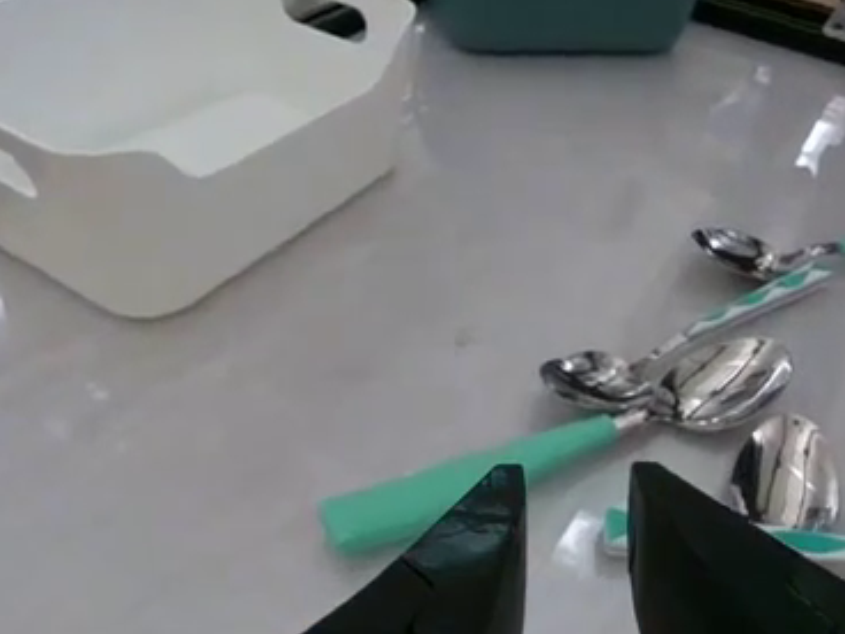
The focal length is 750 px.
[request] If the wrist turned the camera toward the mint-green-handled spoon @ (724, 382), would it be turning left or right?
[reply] right
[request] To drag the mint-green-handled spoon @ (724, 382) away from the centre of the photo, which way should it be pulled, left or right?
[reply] right
